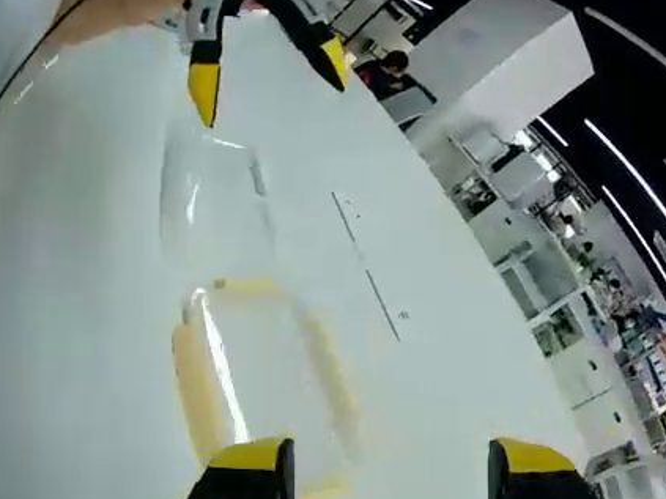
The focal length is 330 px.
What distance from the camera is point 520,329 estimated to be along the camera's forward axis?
771mm

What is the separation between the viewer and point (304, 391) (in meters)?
0.298

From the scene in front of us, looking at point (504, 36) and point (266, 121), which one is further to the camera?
point (504, 36)

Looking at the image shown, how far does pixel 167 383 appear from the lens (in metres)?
0.227

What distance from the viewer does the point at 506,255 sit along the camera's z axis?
212.1cm

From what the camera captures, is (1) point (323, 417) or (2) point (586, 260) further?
(2) point (586, 260)

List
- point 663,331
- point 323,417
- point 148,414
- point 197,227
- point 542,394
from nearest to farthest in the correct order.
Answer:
point 148,414, point 323,417, point 197,227, point 542,394, point 663,331

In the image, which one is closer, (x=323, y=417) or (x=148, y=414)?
(x=148, y=414)

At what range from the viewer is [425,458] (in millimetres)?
316

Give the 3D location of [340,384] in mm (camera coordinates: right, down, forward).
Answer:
(6, 141, 329)

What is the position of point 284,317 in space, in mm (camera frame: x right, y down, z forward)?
(-53, 70, 346)

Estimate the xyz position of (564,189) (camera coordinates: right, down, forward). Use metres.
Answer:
(3.546, -1.085, 4.255)

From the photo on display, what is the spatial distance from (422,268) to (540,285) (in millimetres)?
1782

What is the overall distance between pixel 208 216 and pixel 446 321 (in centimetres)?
41.9

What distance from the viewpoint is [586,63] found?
2.398 m

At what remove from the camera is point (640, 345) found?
3.213m

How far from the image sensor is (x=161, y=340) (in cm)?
24.7

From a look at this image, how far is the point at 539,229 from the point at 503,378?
187.8 centimetres

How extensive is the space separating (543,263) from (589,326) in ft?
2.223

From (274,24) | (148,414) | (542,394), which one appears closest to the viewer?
(148,414)

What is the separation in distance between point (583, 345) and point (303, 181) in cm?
206.9

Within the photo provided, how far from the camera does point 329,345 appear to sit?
357 mm

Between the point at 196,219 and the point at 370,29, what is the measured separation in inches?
306.41
